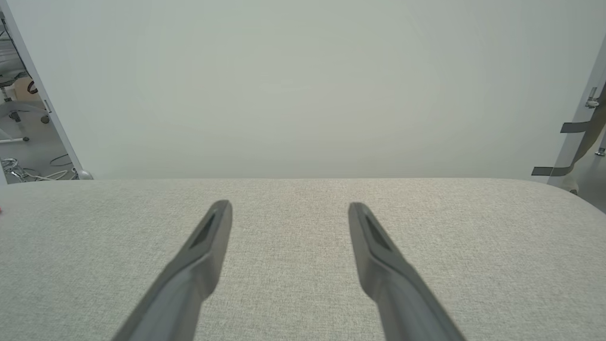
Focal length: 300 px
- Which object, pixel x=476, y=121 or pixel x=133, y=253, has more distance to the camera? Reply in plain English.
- pixel x=476, y=121
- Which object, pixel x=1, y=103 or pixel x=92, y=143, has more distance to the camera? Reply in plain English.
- pixel x=1, y=103
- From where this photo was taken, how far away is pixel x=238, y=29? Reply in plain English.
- Around 57.2 cm.
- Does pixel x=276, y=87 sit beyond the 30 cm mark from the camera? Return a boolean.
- True
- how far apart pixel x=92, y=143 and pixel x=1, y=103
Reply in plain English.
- I'd say 230.4 cm.
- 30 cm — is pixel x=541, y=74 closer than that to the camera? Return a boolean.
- False
